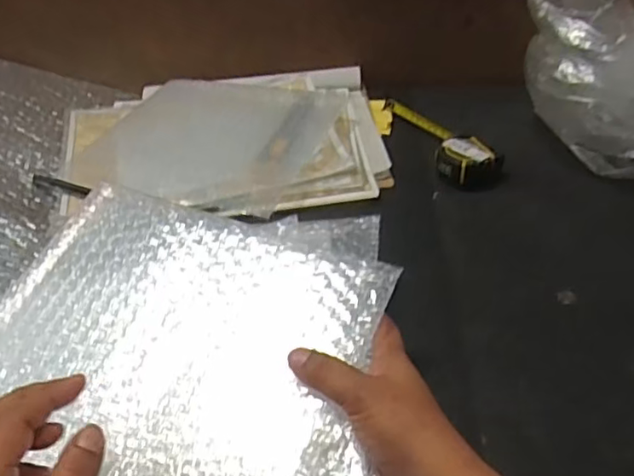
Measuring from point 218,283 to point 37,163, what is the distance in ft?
1.114

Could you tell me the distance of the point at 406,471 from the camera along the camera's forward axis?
313 millimetres

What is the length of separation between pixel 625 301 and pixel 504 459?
188mm

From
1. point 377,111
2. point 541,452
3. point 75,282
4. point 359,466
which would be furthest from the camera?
point 377,111

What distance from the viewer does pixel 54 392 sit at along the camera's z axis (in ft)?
0.950

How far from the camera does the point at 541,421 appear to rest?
0.399 m

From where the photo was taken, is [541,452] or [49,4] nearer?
[541,452]

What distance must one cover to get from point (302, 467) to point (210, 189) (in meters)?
0.351

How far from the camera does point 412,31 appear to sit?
0.766 metres

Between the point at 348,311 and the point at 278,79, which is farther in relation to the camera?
the point at 278,79

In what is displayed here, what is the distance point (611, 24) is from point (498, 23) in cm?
18.5

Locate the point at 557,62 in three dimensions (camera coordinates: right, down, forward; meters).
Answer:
(0.235, -0.171, 0.585)

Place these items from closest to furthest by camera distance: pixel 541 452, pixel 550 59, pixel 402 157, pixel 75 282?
pixel 541 452
pixel 75 282
pixel 550 59
pixel 402 157

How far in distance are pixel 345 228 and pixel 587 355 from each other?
0.200 meters

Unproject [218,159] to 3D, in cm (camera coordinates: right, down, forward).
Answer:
(-10.7, -8.6, 65.2)

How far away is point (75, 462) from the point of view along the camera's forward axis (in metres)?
0.277

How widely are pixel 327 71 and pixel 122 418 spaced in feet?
1.754

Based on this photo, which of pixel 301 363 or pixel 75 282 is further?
pixel 75 282

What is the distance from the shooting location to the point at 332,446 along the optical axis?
336 millimetres

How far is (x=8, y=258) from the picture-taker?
20.74 inches

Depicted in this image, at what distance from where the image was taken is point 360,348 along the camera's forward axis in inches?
14.46

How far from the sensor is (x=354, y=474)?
1.074 ft

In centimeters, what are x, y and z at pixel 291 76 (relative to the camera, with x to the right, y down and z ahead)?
(-3.2, -20.4, 75.7)
